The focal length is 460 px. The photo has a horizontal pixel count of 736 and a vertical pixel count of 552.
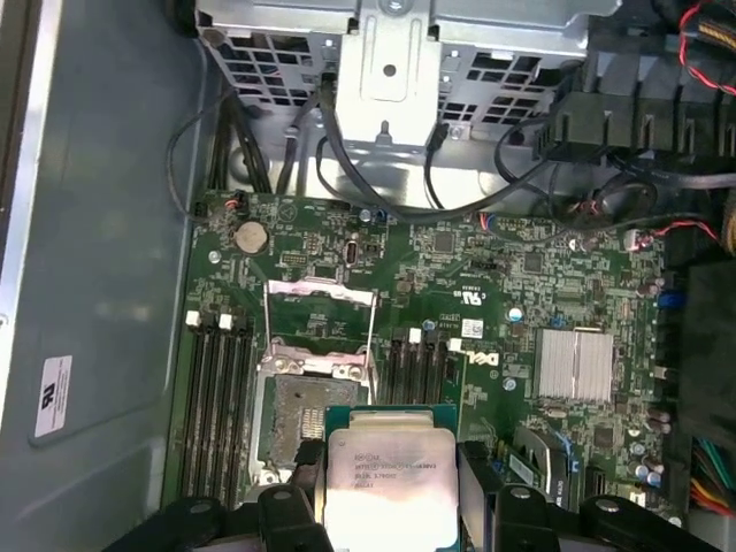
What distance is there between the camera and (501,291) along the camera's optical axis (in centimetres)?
29.1

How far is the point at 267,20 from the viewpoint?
22.3cm

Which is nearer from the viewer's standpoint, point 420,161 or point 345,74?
point 345,74

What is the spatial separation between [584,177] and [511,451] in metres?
0.181

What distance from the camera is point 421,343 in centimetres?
27.9

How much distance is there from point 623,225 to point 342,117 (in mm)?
198

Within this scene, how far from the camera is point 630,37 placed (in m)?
0.215

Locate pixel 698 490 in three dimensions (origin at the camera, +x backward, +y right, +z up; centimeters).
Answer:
(-26.6, 19.6, -12.3)

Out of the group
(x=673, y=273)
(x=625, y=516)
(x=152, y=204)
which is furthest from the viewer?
(x=673, y=273)

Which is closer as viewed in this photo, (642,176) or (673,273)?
(642,176)

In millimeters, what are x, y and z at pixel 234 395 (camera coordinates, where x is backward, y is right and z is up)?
(-287, -83, -72)

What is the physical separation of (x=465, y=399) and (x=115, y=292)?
0.679 feet

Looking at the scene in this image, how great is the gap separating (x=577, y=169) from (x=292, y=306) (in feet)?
0.685

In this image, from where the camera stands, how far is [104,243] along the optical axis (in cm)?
20.0

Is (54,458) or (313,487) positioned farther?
(54,458)

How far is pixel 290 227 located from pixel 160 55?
118 mm

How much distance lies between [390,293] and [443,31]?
0.490ft

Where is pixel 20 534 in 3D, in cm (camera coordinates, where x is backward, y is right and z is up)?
(-16.9, -12.9, -9.4)

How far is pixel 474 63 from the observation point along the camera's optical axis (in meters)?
0.236

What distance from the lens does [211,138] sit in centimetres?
31.2

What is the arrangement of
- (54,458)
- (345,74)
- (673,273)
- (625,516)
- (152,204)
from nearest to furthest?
(625,516), (54,458), (345,74), (152,204), (673,273)

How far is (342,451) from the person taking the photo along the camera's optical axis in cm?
15.3

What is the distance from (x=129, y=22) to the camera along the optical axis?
0.671ft
